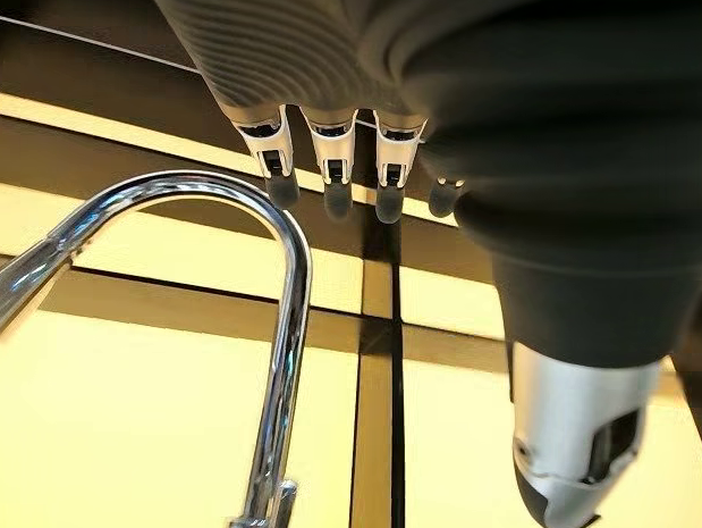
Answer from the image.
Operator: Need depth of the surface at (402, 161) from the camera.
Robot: ~6.6 inches
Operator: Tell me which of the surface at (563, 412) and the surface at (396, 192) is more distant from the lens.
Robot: the surface at (396, 192)
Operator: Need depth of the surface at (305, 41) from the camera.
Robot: ~2.8 inches
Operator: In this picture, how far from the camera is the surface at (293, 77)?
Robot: ~3.3 inches
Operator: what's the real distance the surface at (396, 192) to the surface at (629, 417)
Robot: ~5.5 inches
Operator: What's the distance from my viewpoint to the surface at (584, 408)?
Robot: ~2.9 inches
